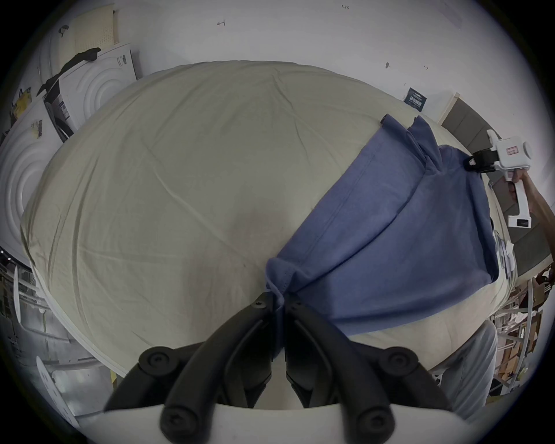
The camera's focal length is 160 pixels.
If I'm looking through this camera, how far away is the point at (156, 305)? 9.7 cm
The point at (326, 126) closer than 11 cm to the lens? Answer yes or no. no
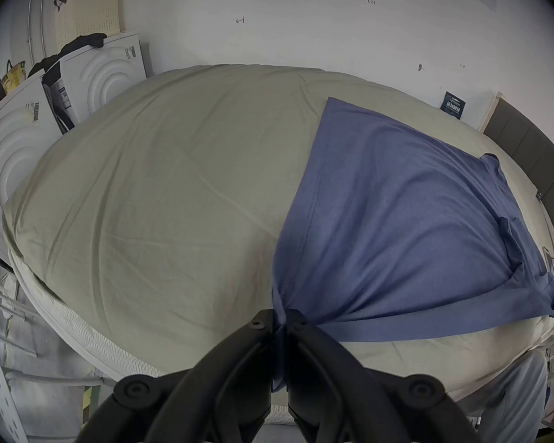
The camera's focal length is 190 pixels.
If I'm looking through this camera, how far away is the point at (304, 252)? 17.2 cm
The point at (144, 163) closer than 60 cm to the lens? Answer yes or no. yes
